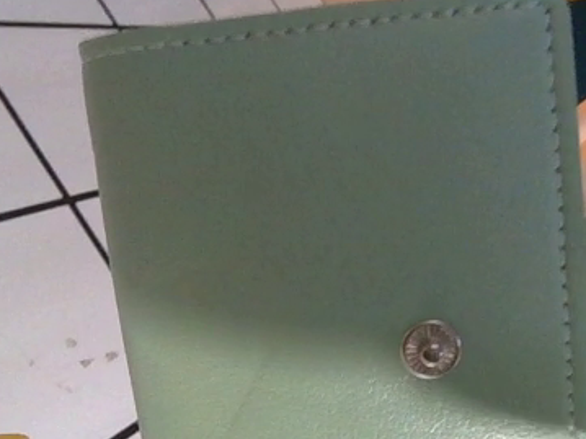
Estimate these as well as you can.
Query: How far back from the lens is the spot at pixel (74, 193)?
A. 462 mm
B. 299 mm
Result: B. 299 mm
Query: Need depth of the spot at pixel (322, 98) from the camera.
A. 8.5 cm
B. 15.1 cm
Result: A. 8.5 cm
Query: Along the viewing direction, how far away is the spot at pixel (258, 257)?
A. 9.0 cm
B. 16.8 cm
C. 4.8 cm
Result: A. 9.0 cm
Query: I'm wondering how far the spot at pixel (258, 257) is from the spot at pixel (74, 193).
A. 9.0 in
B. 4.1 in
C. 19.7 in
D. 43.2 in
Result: A. 9.0 in
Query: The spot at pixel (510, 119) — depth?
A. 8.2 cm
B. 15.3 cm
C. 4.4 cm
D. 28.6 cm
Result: A. 8.2 cm
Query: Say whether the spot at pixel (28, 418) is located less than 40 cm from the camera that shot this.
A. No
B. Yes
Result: B. Yes
